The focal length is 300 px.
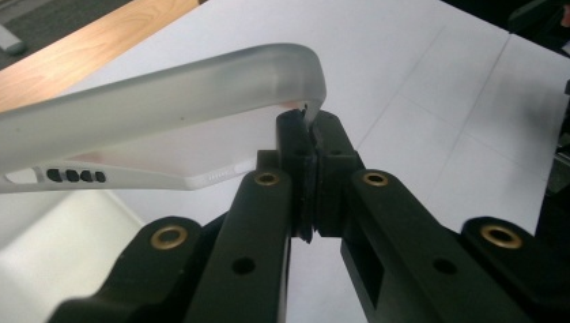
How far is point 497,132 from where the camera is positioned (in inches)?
14.68

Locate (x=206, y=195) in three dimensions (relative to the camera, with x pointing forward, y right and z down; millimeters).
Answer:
(288, -77, 33)

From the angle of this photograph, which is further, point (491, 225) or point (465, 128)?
point (465, 128)

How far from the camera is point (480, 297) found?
0.05 meters

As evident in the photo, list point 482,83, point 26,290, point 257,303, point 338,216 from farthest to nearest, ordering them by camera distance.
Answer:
point 482,83 → point 26,290 → point 338,216 → point 257,303

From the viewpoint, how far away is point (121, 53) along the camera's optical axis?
1.287 ft

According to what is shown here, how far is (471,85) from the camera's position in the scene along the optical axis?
0.41 metres

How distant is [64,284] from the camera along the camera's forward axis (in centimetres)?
23.8

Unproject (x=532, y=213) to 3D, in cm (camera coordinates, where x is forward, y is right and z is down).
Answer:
(32.3, 27.2, 5.7)

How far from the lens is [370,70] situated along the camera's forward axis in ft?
1.31

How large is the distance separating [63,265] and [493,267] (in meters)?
0.30

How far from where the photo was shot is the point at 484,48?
452mm

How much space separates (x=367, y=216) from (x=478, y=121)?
38.9cm

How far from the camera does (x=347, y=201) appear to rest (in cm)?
8.3

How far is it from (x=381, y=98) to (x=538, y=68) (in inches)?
10.83

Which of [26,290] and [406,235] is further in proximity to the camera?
[26,290]

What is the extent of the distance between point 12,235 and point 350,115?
1.147ft
